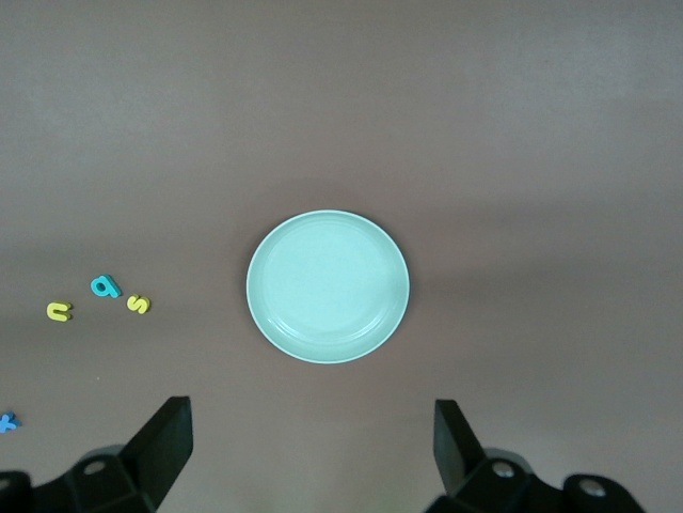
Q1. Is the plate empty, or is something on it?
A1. Empty

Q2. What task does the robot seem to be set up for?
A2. Possibly putting letters on the plate

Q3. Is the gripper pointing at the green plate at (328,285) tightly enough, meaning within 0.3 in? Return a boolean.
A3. false

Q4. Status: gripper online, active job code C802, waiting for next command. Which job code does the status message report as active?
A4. C802

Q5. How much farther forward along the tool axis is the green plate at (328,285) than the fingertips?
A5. 14.3 in more.

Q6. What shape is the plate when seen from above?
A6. Round

